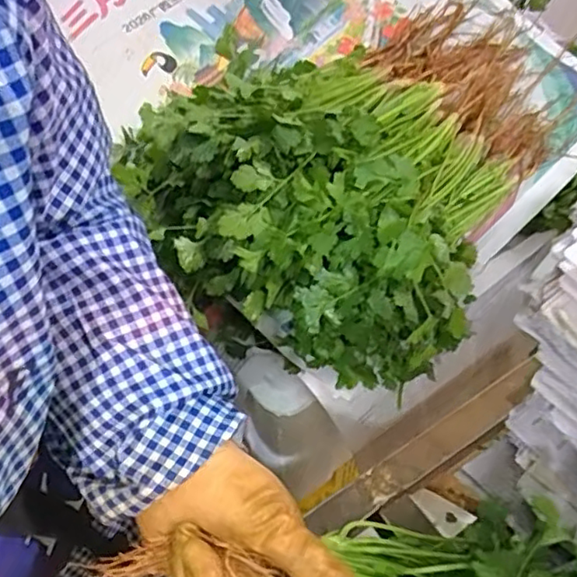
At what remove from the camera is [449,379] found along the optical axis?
524 millimetres

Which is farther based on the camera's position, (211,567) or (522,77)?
(522,77)

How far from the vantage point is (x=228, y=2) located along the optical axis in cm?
59.0

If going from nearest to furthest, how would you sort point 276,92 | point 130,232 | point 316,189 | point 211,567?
point 211,567
point 130,232
point 316,189
point 276,92

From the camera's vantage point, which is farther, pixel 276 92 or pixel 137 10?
pixel 137 10

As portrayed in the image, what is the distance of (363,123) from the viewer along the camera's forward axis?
0.466m

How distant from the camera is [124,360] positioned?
0.325 m

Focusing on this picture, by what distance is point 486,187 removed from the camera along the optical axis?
1.661ft

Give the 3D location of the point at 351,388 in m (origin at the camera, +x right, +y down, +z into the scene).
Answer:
(0.044, 0.072, 0.436)

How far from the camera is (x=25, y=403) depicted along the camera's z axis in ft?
0.884

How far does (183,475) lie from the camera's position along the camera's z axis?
1.035 ft

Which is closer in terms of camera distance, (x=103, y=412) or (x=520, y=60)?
(x=103, y=412)

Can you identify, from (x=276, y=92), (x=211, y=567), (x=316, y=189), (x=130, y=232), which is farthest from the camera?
(x=276, y=92)

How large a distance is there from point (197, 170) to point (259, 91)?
8.7 cm

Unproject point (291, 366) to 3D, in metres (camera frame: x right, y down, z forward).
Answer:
(0.002, 0.059, 0.457)

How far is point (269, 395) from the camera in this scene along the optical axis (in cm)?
47.3

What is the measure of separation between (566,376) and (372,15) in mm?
398

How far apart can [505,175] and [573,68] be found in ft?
0.467

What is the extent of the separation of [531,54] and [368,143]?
0.229 m

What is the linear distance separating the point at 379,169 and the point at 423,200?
0.043m

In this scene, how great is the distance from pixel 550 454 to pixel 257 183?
25.9 cm

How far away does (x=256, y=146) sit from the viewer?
0.429 metres

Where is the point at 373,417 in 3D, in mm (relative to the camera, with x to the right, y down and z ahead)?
(66, 101, 475)
